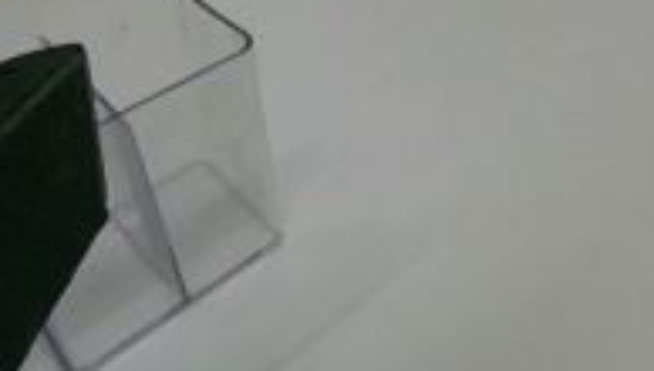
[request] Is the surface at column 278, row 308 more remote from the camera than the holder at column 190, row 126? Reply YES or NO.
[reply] YES.
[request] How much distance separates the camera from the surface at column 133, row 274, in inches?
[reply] Somewhere near 9.0 inches.
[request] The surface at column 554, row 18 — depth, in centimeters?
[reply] The surface at column 554, row 18 sits about 36.2 centimeters away.
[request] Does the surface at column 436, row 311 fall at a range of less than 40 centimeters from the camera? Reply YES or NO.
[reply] YES.
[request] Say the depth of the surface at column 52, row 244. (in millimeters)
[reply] About 87 millimeters from the camera.
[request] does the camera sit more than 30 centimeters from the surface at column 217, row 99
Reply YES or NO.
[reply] NO.
